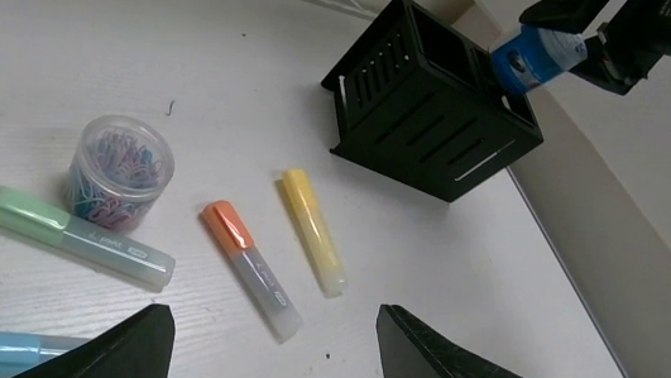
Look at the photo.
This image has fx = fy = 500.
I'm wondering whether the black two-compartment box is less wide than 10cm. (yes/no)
No

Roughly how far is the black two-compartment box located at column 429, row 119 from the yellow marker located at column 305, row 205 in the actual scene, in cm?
16.0cm

